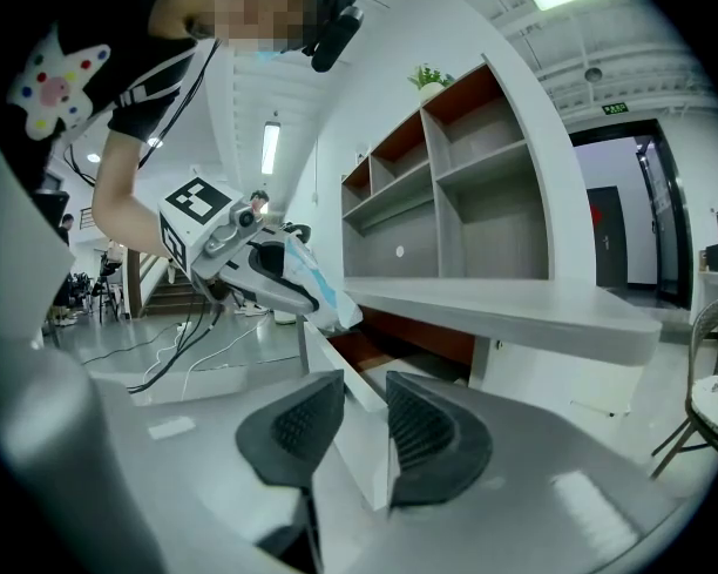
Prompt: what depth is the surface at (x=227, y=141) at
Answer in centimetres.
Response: approx. 168.1 centimetres

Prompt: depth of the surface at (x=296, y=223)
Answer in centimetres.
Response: approx. 295.8 centimetres

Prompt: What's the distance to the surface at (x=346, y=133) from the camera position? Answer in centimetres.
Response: approx. 109.7 centimetres

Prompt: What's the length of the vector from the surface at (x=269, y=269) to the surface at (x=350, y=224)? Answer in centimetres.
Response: approx. 82.2 centimetres

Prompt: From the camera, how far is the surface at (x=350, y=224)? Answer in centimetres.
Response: approx. 96.5 centimetres

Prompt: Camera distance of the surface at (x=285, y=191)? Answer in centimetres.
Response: approx. 382.2 centimetres

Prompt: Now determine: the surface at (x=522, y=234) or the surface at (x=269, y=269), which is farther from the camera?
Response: the surface at (x=522, y=234)

